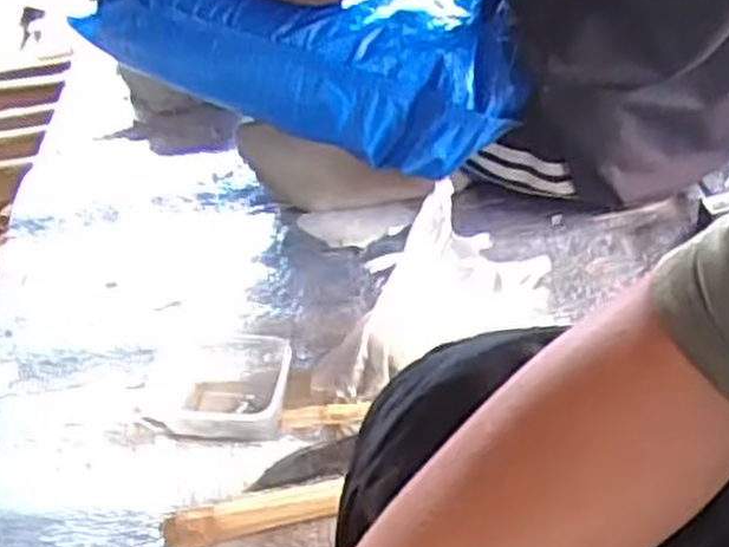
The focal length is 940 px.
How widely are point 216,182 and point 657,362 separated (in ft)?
2.325

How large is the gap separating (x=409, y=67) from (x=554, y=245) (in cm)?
20.3

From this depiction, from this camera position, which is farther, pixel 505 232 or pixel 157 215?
pixel 157 215

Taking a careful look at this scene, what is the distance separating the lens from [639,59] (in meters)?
0.777

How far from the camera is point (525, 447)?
1.117 ft

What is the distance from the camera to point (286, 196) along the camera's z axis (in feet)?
3.067

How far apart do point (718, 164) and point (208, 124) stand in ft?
1.773

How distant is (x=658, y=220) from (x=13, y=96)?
88.4cm

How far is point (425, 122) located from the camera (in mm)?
811

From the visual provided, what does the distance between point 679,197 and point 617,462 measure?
0.566 m

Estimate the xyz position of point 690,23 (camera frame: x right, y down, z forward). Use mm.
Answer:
(259, -198, 746)

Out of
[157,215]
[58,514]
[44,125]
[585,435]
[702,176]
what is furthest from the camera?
[44,125]

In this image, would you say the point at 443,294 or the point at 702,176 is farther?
the point at 702,176

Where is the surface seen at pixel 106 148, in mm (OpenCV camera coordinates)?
(-290, -140, 1078)

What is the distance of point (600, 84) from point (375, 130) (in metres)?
0.196

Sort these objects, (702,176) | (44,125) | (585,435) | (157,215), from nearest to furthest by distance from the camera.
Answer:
(585,435)
(702,176)
(157,215)
(44,125)

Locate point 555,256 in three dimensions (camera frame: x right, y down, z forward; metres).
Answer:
(0.170, -0.015, 0.828)

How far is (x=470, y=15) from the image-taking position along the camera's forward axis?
32.41 inches

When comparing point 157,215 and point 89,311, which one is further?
point 157,215

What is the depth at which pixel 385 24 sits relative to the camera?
80.2 cm

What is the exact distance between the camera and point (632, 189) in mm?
843

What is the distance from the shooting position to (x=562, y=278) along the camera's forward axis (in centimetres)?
80.6

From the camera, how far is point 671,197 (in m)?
0.848
